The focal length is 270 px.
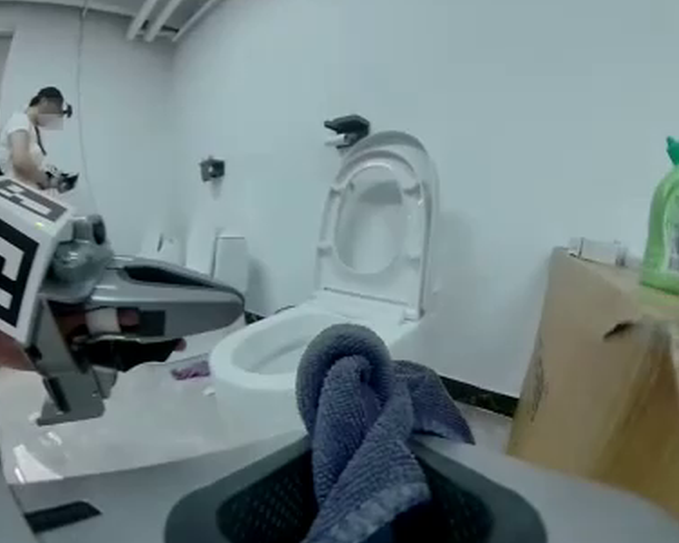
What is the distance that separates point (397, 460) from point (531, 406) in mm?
559

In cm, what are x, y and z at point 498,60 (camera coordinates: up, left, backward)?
(73.2, -51.9, -73.0)

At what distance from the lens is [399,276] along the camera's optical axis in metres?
0.746

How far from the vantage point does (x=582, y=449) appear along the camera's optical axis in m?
0.147

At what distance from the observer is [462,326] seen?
946 millimetres

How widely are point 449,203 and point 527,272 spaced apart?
0.357 meters

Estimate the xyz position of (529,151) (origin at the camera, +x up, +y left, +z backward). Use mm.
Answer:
(398, -593, -730)

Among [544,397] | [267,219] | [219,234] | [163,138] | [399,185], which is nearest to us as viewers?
[544,397]

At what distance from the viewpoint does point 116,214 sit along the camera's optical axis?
2092mm

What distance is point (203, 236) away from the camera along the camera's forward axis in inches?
56.14

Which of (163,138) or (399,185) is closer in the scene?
(399,185)

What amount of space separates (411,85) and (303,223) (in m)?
0.777

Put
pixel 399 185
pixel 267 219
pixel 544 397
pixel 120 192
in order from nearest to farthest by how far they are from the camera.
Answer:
1. pixel 544 397
2. pixel 399 185
3. pixel 267 219
4. pixel 120 192

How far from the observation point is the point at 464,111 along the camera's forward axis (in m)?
0.837

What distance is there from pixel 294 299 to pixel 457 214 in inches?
36.86

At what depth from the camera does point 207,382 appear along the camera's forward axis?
1.112m

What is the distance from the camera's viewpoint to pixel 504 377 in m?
0.866

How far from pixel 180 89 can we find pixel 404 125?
226.8cm

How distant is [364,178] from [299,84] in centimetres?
80.9

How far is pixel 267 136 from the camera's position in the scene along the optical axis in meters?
1.449

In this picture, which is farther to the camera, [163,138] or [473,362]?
[163,138]

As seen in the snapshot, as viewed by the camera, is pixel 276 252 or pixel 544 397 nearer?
pixel 544 397

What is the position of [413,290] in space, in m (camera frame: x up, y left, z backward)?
(-0.050, -0.201, -0.724)
